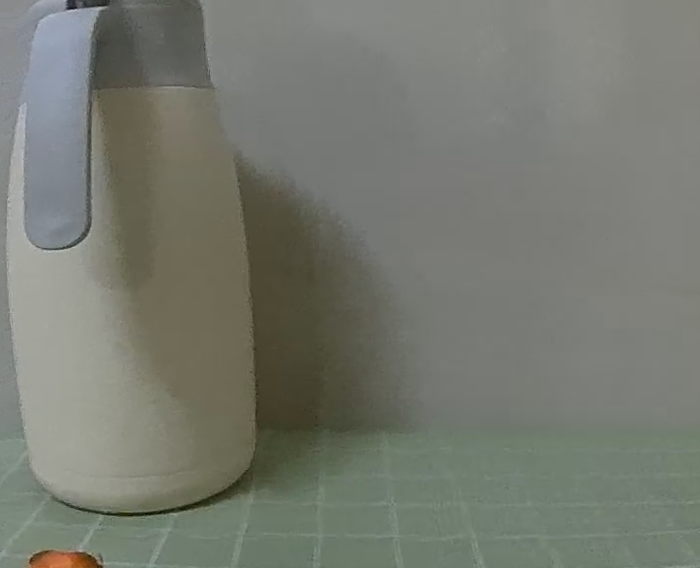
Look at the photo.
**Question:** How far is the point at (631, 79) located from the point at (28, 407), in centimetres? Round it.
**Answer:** 43cm

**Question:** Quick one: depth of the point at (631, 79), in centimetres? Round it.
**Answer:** 46cm

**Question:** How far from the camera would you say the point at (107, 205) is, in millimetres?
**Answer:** 312mm

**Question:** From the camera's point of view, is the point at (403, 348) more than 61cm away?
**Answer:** no

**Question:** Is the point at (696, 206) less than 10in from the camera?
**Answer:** no

